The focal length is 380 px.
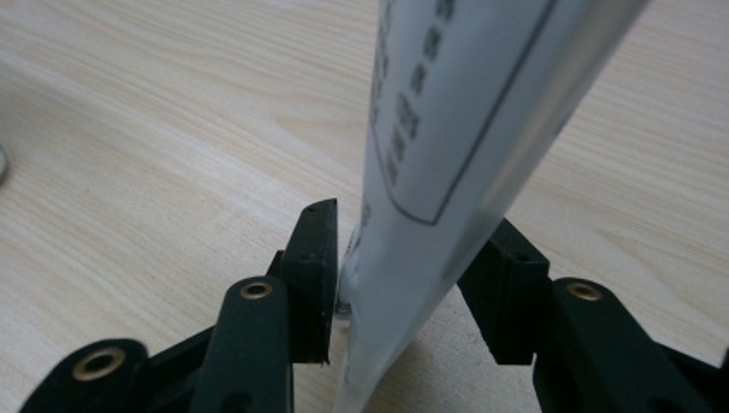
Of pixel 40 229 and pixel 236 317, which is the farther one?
pixel 40 229

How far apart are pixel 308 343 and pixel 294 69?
178 mm

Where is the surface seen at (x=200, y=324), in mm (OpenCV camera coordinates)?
(-56, 40, 127)

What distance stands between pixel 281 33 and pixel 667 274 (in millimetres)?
239

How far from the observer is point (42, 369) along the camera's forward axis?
0.378 ft

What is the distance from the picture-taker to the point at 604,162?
0.187 metres

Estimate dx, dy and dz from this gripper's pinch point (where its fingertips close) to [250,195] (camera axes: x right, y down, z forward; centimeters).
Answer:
(-5.7, -1.1, 4.7)

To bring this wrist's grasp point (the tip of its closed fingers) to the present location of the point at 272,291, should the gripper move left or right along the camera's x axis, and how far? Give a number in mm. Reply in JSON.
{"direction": "left", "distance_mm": 25}

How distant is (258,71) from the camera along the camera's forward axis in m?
0.211

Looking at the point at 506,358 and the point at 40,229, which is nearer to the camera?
the point at 506,358

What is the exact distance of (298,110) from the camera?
19.3cm

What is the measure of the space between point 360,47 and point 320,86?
1.87 inches

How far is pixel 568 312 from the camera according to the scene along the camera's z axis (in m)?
0.063

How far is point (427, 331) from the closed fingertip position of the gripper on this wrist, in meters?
0.044

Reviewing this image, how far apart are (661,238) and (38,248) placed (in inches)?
9.91

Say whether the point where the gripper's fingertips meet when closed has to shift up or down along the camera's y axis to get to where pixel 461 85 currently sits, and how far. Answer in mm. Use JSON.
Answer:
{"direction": "up", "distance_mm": 20}

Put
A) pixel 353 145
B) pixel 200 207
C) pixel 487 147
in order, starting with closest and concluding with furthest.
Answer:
1. pixel 487 147
2. pixel 200 207
3. pixel 353 145

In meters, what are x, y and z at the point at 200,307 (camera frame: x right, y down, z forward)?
(-0.057, 0.035, 0.130)

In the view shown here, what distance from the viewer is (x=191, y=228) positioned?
14.9 cm

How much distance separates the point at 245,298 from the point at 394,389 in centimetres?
7.5

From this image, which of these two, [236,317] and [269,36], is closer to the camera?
[236,317]

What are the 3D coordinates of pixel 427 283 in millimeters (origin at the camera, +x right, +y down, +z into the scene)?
(11, 13, 65)

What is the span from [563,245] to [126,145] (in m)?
0.198

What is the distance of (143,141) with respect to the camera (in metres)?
0.173

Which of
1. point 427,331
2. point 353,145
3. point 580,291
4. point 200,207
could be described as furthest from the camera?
point 353,145

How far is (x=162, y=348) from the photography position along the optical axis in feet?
0.398

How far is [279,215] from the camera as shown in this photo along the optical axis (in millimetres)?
155
